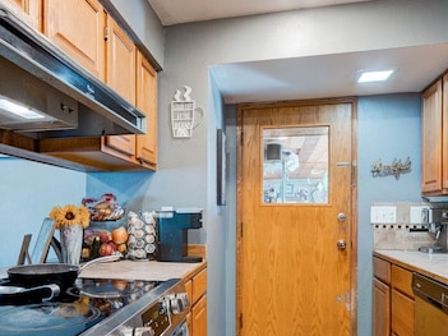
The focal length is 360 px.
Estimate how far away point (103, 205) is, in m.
2.150
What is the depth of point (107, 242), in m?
2.119
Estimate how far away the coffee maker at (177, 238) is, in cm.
208.0
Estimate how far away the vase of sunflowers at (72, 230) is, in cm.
185.0
